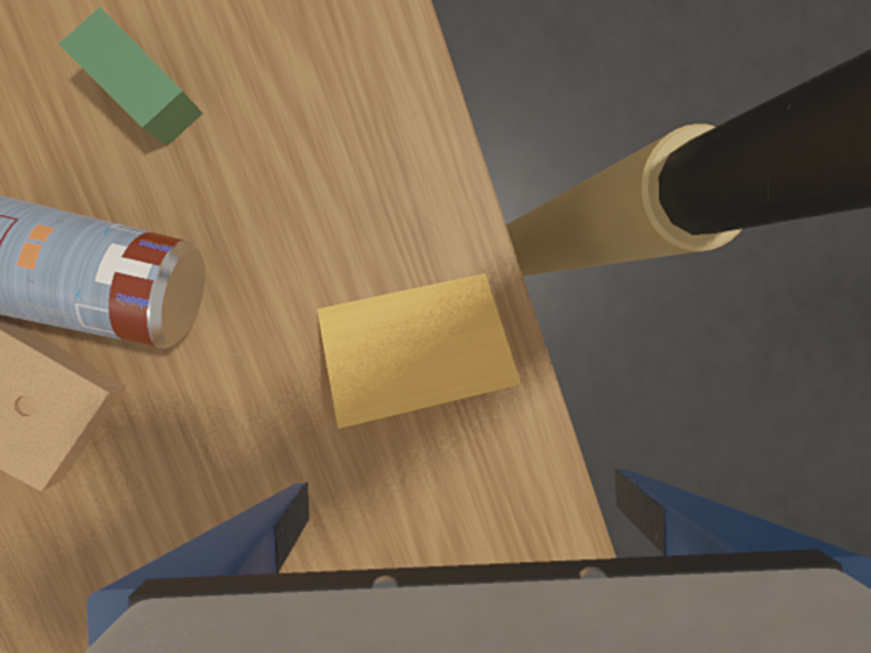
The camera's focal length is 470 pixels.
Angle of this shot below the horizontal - 82°
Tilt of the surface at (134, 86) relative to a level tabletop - 0°
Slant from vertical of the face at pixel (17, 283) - 72°
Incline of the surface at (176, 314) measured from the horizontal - 90°
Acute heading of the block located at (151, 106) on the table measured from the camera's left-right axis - 46°
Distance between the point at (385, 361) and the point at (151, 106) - 0.20m
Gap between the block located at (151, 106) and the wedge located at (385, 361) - 0.14m
